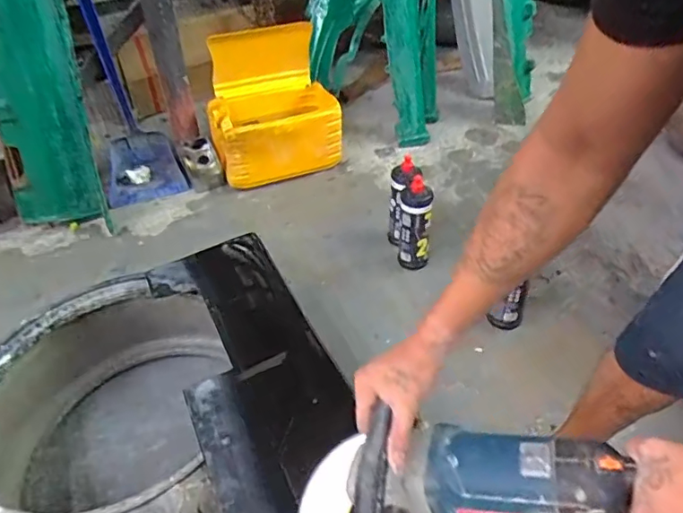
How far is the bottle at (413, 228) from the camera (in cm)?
138.4
